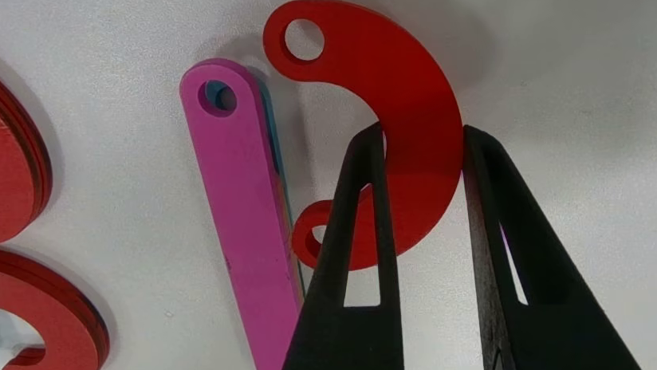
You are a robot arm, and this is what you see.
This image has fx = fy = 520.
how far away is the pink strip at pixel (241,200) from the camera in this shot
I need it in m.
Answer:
Close to 0.149 meters.
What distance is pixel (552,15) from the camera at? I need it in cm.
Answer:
I'd estimate 11.3 centimeters.
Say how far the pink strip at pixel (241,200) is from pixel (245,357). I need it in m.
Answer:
Around 0.080 meters.
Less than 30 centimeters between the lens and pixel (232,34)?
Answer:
yes
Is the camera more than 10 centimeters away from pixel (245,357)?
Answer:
yes
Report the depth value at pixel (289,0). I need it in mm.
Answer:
Pixel (289,0) sits about 125 millimeters away.
